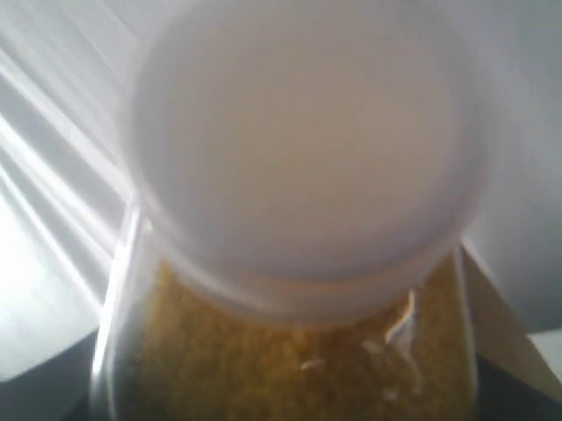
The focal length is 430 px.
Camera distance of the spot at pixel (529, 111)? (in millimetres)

492

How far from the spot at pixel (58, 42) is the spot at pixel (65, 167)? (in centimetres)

26.9

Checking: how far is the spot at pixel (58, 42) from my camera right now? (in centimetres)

75.9

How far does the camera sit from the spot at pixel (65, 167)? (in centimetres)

91.5

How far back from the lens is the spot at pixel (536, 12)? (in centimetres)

45.0

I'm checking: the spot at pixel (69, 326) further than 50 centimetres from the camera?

Yep.

